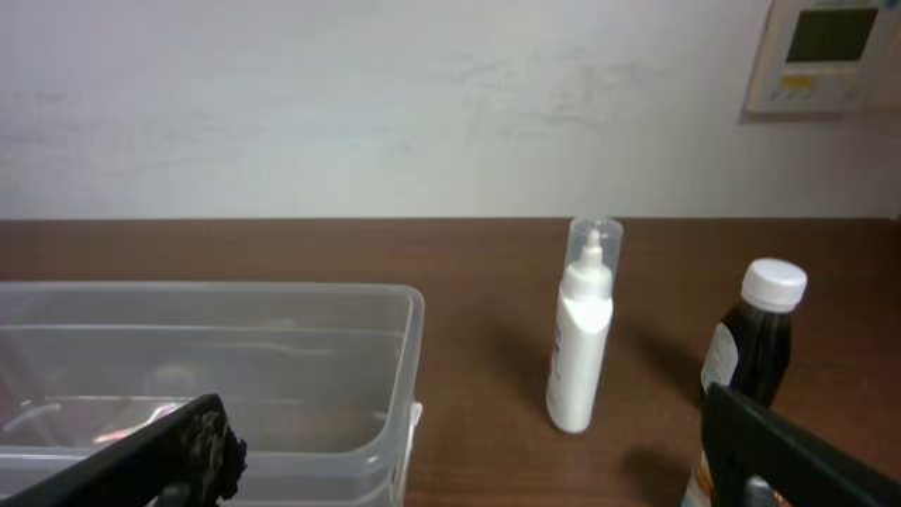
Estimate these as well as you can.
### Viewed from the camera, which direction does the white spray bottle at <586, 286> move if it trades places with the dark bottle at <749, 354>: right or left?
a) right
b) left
a

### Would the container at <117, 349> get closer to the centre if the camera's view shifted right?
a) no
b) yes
a

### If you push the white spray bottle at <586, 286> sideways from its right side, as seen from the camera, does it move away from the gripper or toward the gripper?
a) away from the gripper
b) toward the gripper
b

